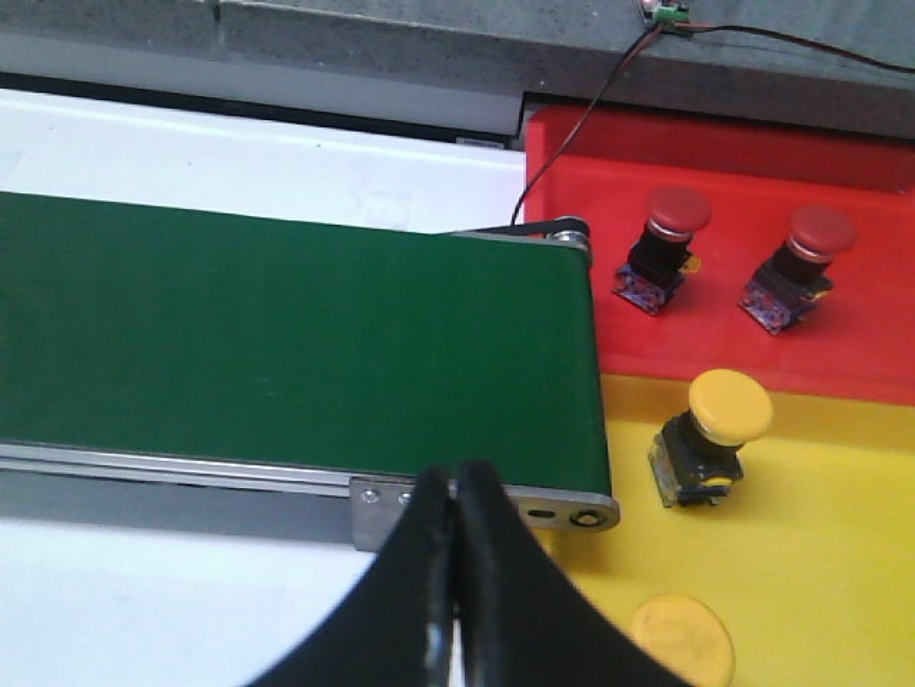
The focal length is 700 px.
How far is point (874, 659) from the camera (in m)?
0.323
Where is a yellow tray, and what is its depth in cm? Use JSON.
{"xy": [802, 561], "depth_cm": 35.1}
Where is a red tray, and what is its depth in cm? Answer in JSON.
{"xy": [849, 351], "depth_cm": 44.4}
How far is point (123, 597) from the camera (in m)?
0.319
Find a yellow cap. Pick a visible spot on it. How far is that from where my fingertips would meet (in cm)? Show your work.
Where the fingertips would meet: pixel (470, 520), depth ≈ 11.7 cm
Yellow cap: pixel (729, 404), depth ≈ 31.7 cm
Forward = object depth - fingertip depth = 31.7 - 11.7 = 20.0 cm
Right of the fingertips ≈ 12.1 cm
Down from the fingertips ≈ 0.3 cm
Straight-line distance = sqrt(forward^2 + right^2 + down^2) = sqrt(20.0^2 + 12.1^2 + 0.3^2) = 23.4 cm
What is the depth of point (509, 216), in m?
0.509
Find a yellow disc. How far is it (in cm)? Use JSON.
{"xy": [678, 630], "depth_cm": 25.4}
